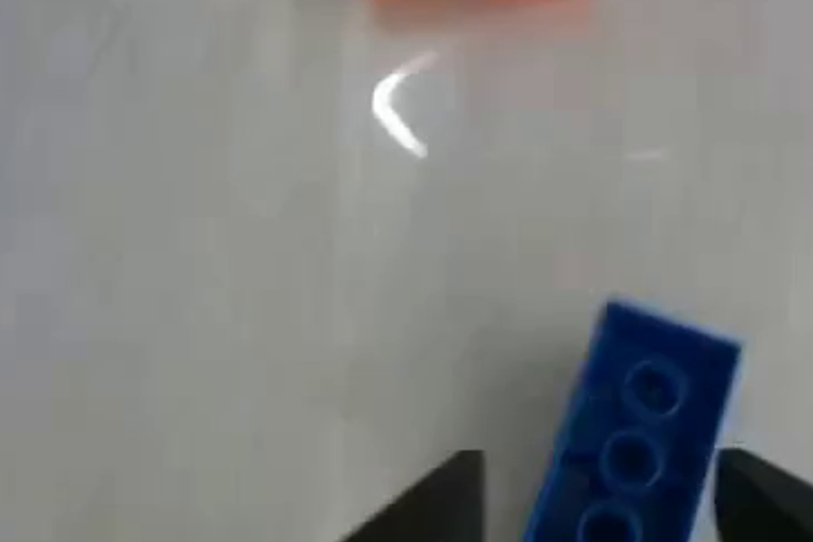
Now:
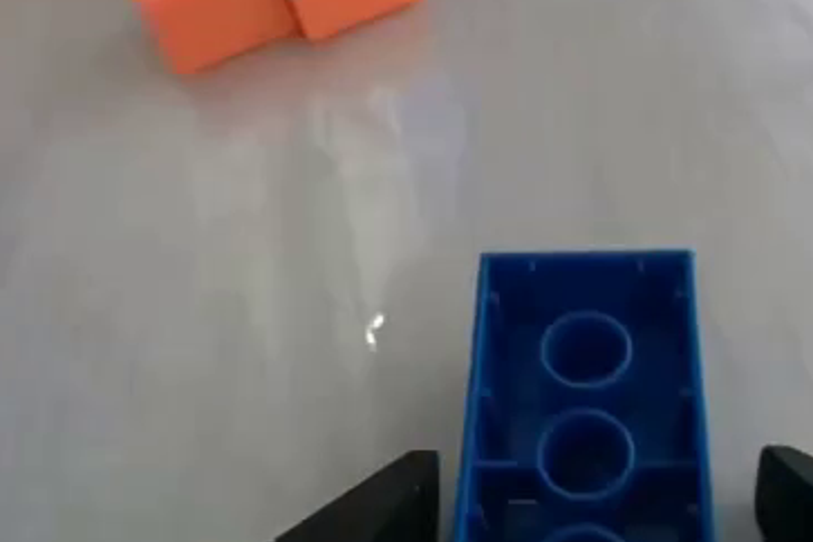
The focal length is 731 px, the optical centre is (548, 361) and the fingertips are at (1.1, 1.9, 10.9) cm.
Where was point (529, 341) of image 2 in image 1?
[620, 369]
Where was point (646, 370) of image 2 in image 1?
[685, 417]
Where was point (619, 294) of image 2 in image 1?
[687, 357]
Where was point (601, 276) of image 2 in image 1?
[680, 341]
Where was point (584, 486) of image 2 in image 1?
[624, 478]
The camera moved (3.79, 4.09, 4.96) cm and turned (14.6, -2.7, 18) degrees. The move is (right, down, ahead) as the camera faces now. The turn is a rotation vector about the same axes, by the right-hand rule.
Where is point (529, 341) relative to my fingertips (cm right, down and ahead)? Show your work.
In image 1: (620, 369)
Lens distortion: small
With the camera's turn undone = (620, 369) rotated by (-14.6, 2.7, -18) degrees = (686, 528)
Shift in y = 528 - 341 = 187 px
Pixels from centre = 528 - 361 = 167 px
Depth = (focal length × move down - pixels from centre × move ahead) / shift = (731 × 4.09 - 167 × 4.96) / 187 = (2989.79 - 828.32) / 187 = 2161.47 / 187 = 11.6 cm
Right of the camera = (x - centre x) × depth / focal length = (529 - 548) × 11.6 / 731 = -0.3 cm
Down from the camera = (y - centre y) × depth / focal length = (341 - 361) × 11.6 / 731 = -0.3 cm
From the fingertips = (right, down, depth) - fingertips = (-0.3, -0.3, 11.6) - (1.1, 1.9, 10.9) = (-1.4, -2.2, 0.7) cm
Between the fingers? maybe
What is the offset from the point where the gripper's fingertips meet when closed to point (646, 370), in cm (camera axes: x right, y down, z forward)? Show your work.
In image 1: (685, 417)
Lens distortion: small
With the camera's turn undone = (685, 417) rotated by (-14.6, 2.7, -18) degrees = (769, 556)
Shift in y = 556 - 370 = 186 px
Pixels from centre = 556 - 361 = 195 px
Depth = (focal length × move down - pixels from centre × move ahead) / shift = (731 × 4.09 - 195 × 4.96) / 186 = (2989.79 - 967.2) / 186 = 2022.59 / 186 = 10.9 cm
Right of the camera = (x - centre x) × depth / focal length = (646 - 548) × 10.9 / 731 = 1.5 cm
Down from the camera = (y - centre y) × depth / focal length = (370 - 361) × 10.9 / 731 = 0.1 cm
From the fingertips = (right, down, depth) - fingertips = (1.5, 0.1, 10.9) - (1.1, 1.9, 10.9) = (0.4, -1.8, 0.0) cm
Between the fingers? maybe
